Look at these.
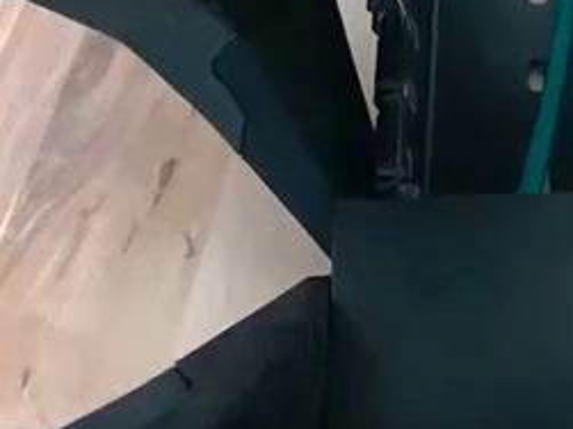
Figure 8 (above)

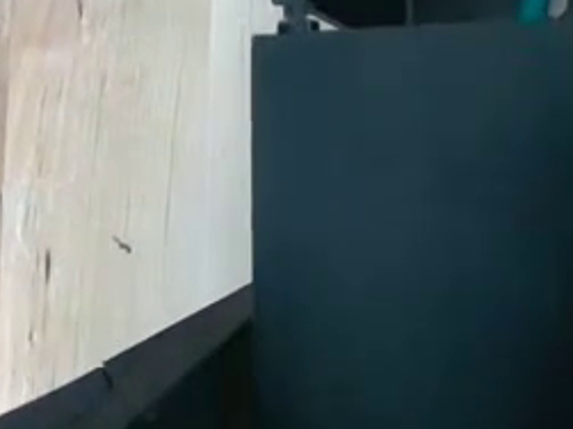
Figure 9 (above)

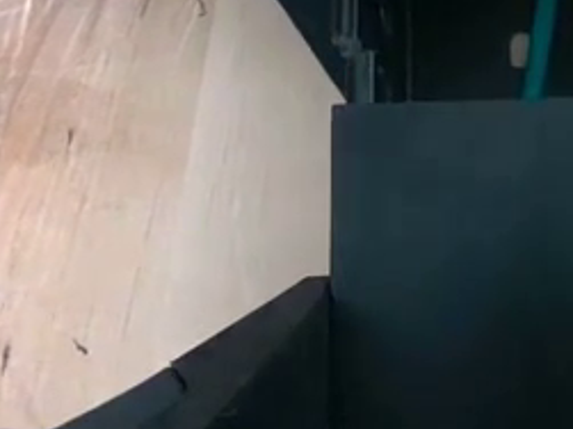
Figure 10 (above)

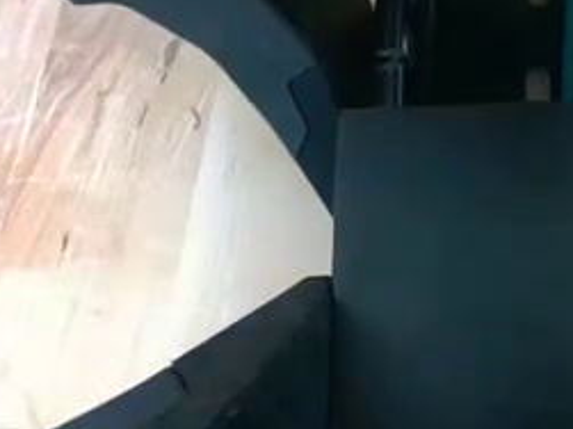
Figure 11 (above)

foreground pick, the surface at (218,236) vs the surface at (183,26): the surface at (183,26)
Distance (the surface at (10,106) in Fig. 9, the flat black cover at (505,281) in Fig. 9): 119 millimetres
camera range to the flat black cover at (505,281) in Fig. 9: 67 millimetres
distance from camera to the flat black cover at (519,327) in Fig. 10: 95 millimetres
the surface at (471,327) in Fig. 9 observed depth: 69 millimetres
